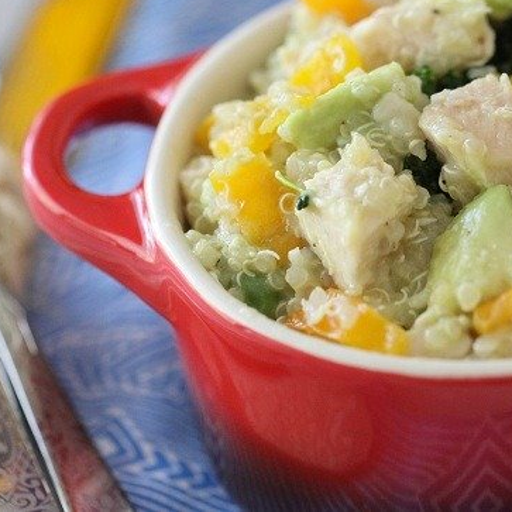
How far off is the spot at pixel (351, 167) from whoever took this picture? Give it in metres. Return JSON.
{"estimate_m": 0.262}
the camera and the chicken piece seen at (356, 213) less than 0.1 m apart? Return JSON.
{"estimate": false}
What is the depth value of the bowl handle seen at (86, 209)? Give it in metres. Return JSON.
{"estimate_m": 0.284}
